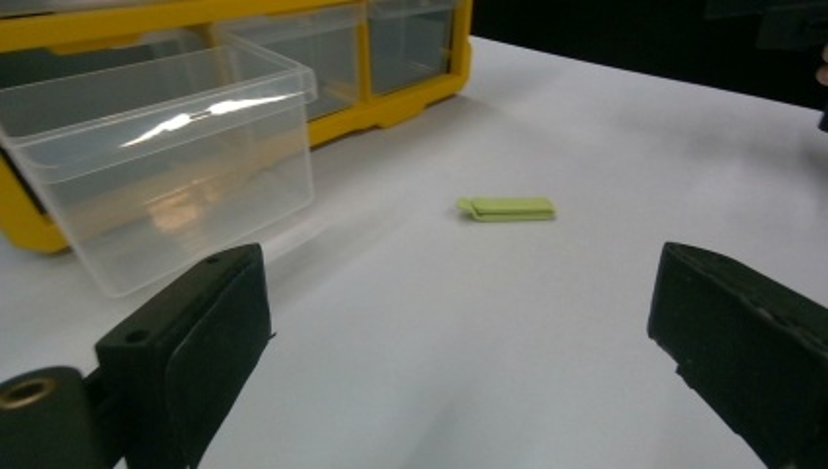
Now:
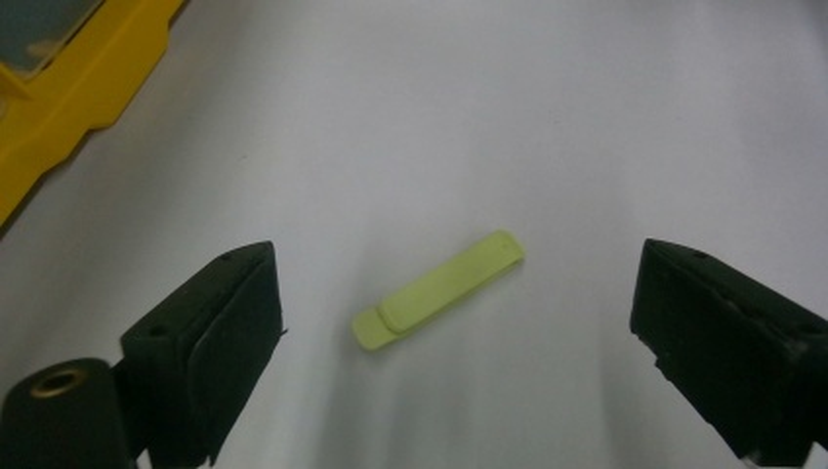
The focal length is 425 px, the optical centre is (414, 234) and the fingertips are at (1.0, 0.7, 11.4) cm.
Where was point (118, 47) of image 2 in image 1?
[403, 101]
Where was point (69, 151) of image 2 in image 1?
[366, 126]
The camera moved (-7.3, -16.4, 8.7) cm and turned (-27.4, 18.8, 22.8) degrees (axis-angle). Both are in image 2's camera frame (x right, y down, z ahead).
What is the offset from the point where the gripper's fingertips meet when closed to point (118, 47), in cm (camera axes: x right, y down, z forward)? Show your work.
Match in image 1: (403, 101)
Lens distortion: small
With the camera's turn undone = (403, 101) rotated by (27.4, -18.8, -22.8) degrees = (96, -156)
Shift in y = -156 - 47 = -203 px
Pixels from centre = -156 - 234 = -390 px
Depth = (focal length * move down - pixels from centre * move ahead) / shift = (425 * (-16.4) - (-390) * 8.7) / (-203) = (-6970 - (-3393)) / (-203) = -3577 / (-203) = 17.6 cm
Right of the camera: about -12.4 cm
Down from the camera: about -7.8 cm
Offset = (right, down, depth) - fingertips = (-12.4, -7.8, 17.6) - (1.0, 0.7, 11.4) = (-13.4, -8.5, 6.2) cm
Is that point where the fingertips would close? no
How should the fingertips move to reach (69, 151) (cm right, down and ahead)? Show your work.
Match in image 1: (366, 126)
Lens distortion: small
With the camera's turn undone = (366, 126) rotated by (27.4, -18.8, -22.8) degrees = (64, -96)
Shift in y = -96 - 151 = -247 px
Pixels from centre = -96 - 234 = -330 px
Depth = (focal length * move down - pixels from centre * move ahead) / shift = (425 * (-16.4) - (-330) * 8.7) / (-247) = (-6970 - (-2871)) / (-247) = -4099 / (-247) = 16.6 cm
Right of the camera = (x - centre x) * depth / focal length = (69 - 414) * 16.6 / 425 = -13.5 cm
Down from the camera = (y - centre y) * depth / focal length = (151 - 234) * 16.6 / 425 = -3.2 cm
Offset = (right, down, depth) - fingertips = (-13.5, -3.2, 16.6) - (1.0, 0.7, 11.4) = (-14.5, -3.9, 5.2) cm
Is that point where the fingertips would close? no
